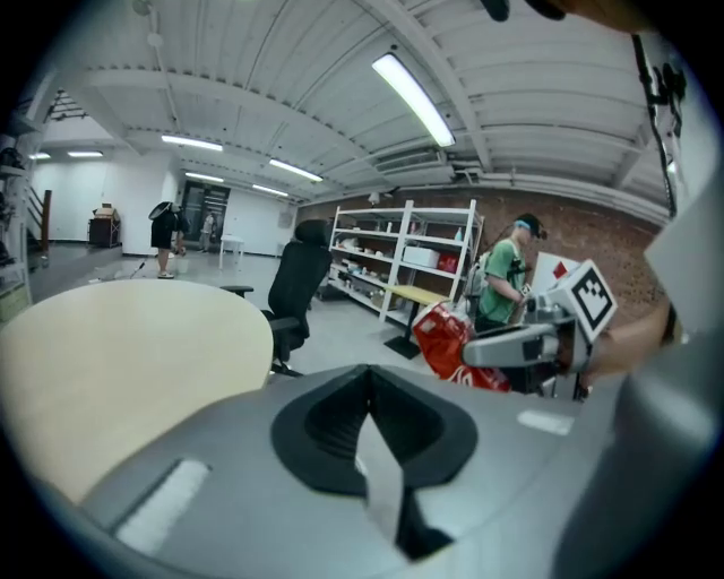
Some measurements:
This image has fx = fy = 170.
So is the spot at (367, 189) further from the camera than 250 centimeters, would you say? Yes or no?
yes

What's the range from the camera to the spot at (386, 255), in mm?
2922

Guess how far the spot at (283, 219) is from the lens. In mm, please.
5570

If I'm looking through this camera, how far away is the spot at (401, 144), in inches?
85.2

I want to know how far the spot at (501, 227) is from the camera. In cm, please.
194.4

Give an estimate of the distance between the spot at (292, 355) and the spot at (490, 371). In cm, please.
155.1

